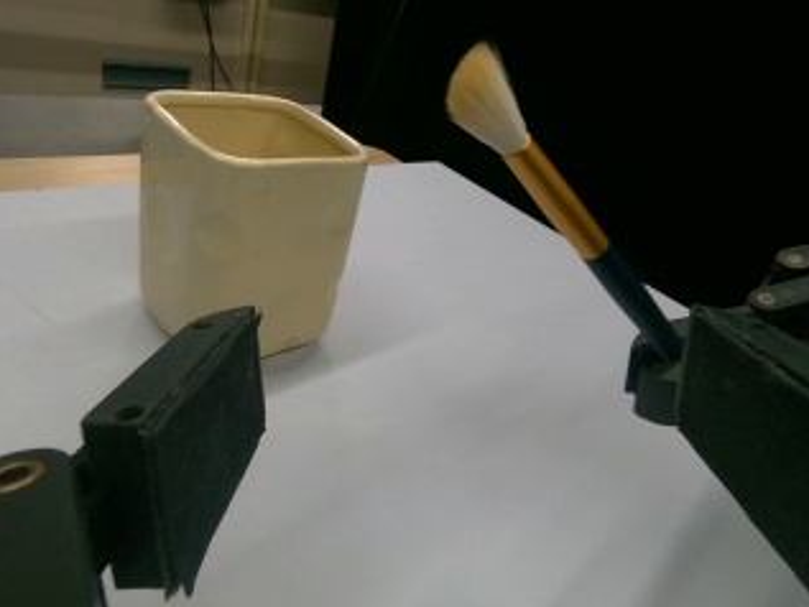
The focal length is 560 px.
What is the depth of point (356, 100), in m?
1.488
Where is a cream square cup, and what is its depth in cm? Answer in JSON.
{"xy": [253, 169], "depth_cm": 21.0}
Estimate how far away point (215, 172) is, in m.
0.207
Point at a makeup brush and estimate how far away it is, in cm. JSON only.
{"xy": [483, 108], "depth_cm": 10.0}
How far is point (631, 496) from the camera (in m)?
0.272
